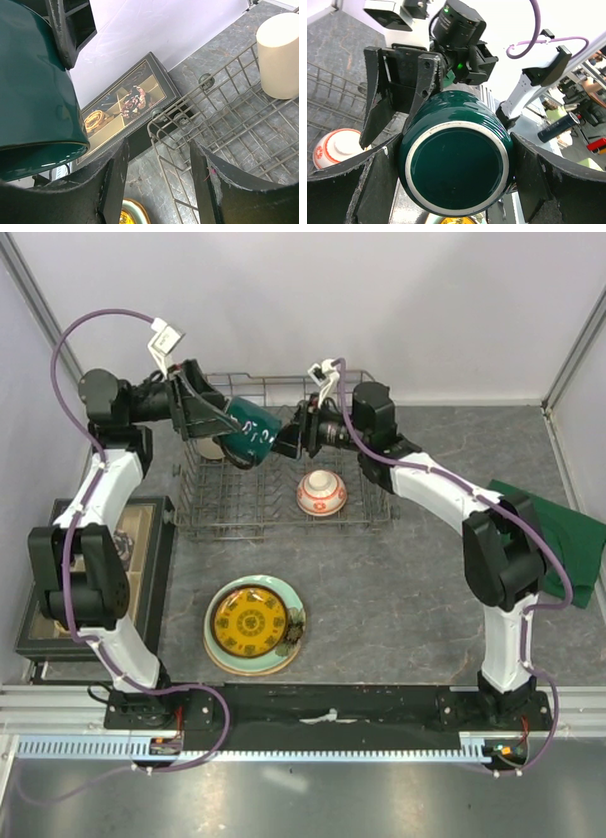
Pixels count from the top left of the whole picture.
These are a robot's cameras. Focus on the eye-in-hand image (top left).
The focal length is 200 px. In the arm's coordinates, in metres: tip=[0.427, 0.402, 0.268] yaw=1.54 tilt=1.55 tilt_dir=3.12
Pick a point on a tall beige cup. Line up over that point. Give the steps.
Tall beige cup: at (285, 54)
Going straight down, the gripper lands at: (240, 214)
Offset right in the picture ≈ 0.137 m
Offset up in the picture ≈ 0.166 m
Picture right, in the arm's axes = (cos(yaw), sin(yaw)) = (cos(1.54), sin(1.54)) = (0.031, 1.000)
Picture up, in the arm's axes = (-sin(yaw), cos(yaw)) = (-1.000, 0.031)
Move = offset right × picture right + offset up × picture up = 0.137 × (0.031, 1.000) + 0.166 × (-1.000, 0.031) = (-0.162, 0.142) m
Goal = tip + move = (0.427, 0.402) + (-0.162, 0.142) = (0.265, 0.544) m
Length of the move = √((-0.162)² + 0.142²) = 0.215 m
Lined up to begin with (within 0.02 m)? 0.215 ≥ 0.02, so no
